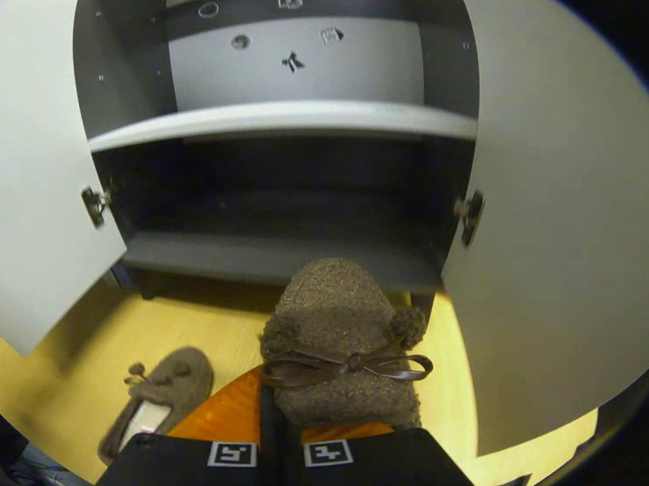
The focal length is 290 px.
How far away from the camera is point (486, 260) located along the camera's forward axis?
21.8 cm

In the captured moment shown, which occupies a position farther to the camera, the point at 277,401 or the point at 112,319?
the point at 112,319

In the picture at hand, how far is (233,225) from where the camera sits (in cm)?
43.9

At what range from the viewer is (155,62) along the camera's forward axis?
1.170ft

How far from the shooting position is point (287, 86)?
1.458ft

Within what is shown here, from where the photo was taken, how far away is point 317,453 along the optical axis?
0.203 ft

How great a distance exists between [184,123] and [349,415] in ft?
1.007

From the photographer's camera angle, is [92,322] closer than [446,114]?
No

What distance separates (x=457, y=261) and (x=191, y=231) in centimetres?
38.8

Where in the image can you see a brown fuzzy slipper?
(339, 343)

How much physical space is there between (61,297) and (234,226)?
0.295m

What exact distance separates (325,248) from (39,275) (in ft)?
1.251

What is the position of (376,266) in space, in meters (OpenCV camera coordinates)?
(0.066, 0.033, 0.347)

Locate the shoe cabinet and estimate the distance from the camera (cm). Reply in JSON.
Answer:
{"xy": [282, 120], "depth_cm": 23.7}

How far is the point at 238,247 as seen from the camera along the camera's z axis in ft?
1.256

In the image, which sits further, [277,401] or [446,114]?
[446,114]

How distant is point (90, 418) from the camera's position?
20.5 centimetres

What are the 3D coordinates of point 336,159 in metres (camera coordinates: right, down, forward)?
(0.030, -0.193, 0.552)

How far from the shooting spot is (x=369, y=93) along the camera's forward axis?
445 mm
